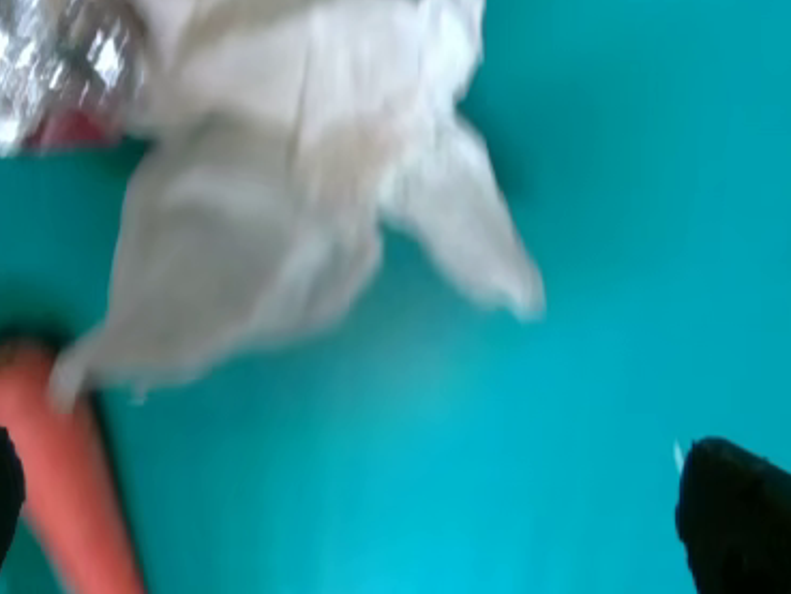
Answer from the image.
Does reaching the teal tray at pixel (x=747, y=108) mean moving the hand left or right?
right
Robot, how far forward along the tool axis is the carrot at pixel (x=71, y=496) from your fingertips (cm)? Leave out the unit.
8.0
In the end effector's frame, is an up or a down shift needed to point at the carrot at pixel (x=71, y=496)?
down
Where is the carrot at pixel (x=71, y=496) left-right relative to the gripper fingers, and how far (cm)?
8.4 left
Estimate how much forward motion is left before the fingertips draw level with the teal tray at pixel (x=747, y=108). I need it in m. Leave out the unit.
0.098
